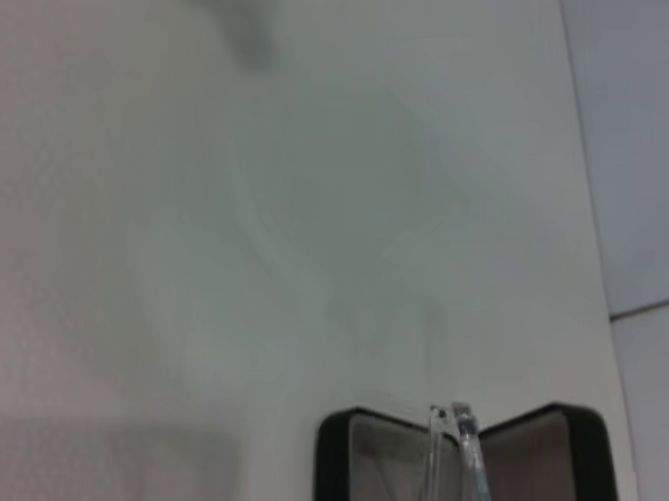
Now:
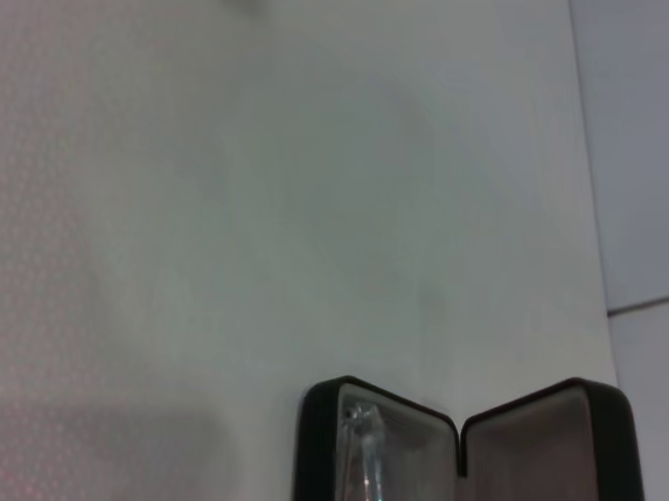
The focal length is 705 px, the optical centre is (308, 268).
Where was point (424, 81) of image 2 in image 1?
[421, 121]
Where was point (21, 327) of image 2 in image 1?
[81, 391]
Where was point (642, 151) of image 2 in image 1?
[640, 161]
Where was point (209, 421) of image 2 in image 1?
[237, 455]
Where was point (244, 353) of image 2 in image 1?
[265, 393]
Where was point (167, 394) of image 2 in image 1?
[201, 435]
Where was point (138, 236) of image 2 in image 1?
[171, 302]
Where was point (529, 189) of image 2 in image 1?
[528, 208]
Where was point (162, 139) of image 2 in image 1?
[187, 214]
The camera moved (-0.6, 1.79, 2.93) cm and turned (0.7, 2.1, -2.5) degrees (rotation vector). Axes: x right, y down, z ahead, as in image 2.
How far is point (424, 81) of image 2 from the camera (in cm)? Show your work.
In image 1: (421, 121)
Lens distortion: small
With the camera's turn undone = (421, 121) rotated by (-0.7, -2.1, 2.5) degrees = (400, 135)
Shift in y = 135 - 81 = 54 px
Pixels from centre = 135 - 268 = -133 px
Depth = (focal length × move down - pixels from centre × move ahead) / shift = (705 × 1.79 - (-133) × 2.93) / 54 = (1261.95 - (-389.69)) / 54 = 1651.64 / 54 = 30.6 cm
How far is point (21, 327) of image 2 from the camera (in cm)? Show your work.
In image 1: (81, 391)
Lens distortion: small
With the camera's turn undone = (81, 391) rotated by (-0.7, -2.1, 2.5) degrees = (46, 391)
Shift in y = 391 - 327 = 64 px
Pixels from centre = 391 - 268 = 123 px
Depth = (focal length × move down - pixels from centre × move ahead) / shift = (705 × 1.79 - 123 × 2.93) / 64 = (1261.95 - 360.39) / 64 = 901.56 / 64 = 14.1 cm
